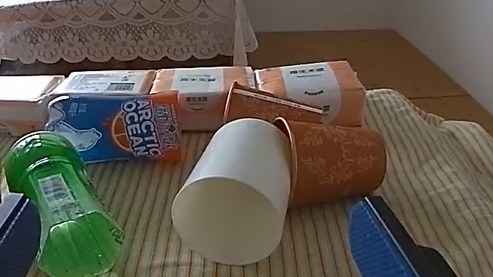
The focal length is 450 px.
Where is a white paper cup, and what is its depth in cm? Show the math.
Position in the image: (229, 209)
Edges: (186, 181), (287, 200)
Size in pixels = sqrt((287 - 186)**2 + (200 - 181)**2) = 103 px
Actual size ~ 6.6 cm
Distance = focal length * actual size / size in pixels = 450 * 6.6 / 103 = 28.8 cm
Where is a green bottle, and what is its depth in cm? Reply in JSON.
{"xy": [82, 242], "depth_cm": 26.8}
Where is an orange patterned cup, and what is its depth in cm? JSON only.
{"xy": [335, 163], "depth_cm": 32.1}
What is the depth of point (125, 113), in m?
0.401
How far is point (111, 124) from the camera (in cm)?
39.8
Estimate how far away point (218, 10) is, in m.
1.127
